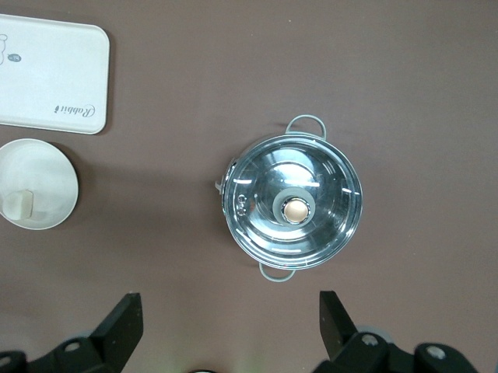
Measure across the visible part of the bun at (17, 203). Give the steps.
Actual size ~ 6.3 cm
Opposite edges: (17, 191), (17, 220)
Size in pixels = 220 - 191 = 29 px
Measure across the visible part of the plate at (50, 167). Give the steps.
Actual size ~ 19.7 cm
Opposite edges: (39, 140), (39, 229)
Size in pixels = 229 - 140 = 89 px
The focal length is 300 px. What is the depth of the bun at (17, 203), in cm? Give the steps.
Depth = focal length * actual size / size in pixels = 300 * 6.3 / 29 = 65.2 cm
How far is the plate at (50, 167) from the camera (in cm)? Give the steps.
Depth = focal length * actual size / size in pixels = 300 * 19.7 / 89 = 66.4 cm
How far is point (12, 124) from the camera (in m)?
0.648
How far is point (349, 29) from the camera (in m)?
0.606
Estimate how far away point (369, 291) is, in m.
0.680
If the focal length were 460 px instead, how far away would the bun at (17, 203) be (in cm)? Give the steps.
Depth = focal length * actual size / size in pixels = 460 * 6.3 / 29 = 99.9 cm
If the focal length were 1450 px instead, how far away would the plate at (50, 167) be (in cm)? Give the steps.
Depth = focal length * actual size / size in pixels = 1450 * 19.7 / 89 = 321.0 cm
